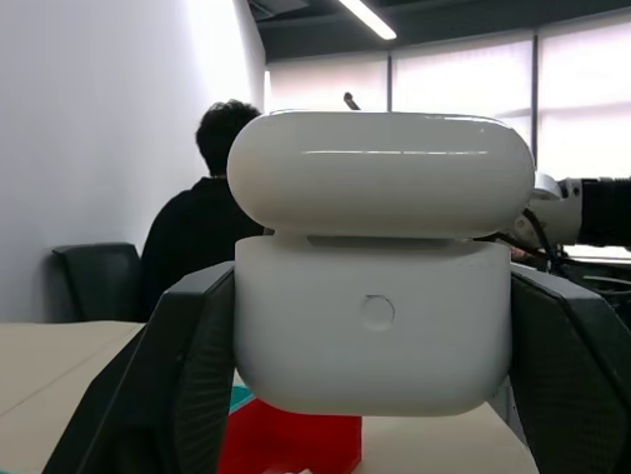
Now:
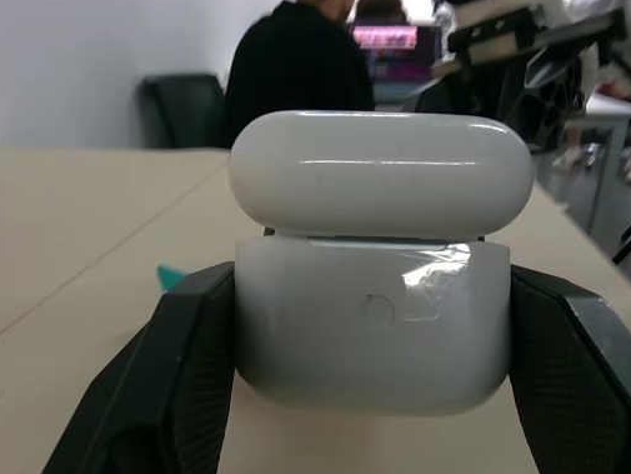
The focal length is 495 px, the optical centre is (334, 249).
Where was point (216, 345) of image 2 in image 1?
on the gripper
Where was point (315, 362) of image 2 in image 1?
moved
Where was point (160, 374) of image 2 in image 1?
on the gripper
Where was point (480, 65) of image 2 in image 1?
hidden
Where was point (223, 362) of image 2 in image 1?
on the gripper
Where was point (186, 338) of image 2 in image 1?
on the gripper
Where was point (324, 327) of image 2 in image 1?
moved
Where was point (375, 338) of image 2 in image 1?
moved
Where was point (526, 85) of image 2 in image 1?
hidden
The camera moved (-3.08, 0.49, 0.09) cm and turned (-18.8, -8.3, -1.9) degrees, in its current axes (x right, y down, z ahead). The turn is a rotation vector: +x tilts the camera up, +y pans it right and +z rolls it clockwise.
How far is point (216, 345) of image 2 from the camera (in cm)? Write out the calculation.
In image 1: it moves with the camera, so can't triangulate
Depth by eye ≈ 7.8 cm
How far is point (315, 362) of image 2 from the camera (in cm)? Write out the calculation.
In image 1: it moved, so can't triangulate
Depth by eye ≈ 8.2 cm
